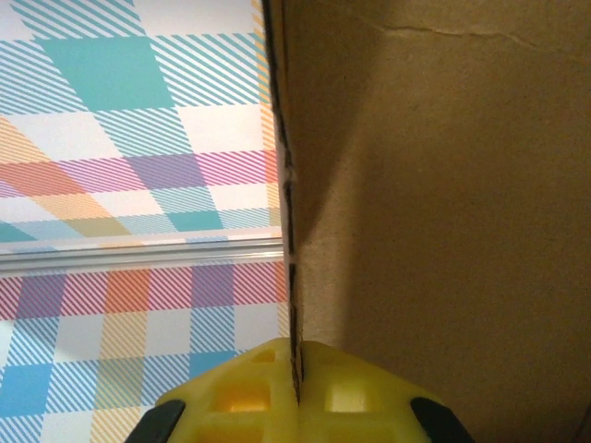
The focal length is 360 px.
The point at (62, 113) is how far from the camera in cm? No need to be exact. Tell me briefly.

Depth: 37 cm.

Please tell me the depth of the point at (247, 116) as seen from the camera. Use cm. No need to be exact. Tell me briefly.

Approximately 40 cm.

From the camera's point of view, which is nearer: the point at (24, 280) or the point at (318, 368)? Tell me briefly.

Closer: the point at (318, 368)

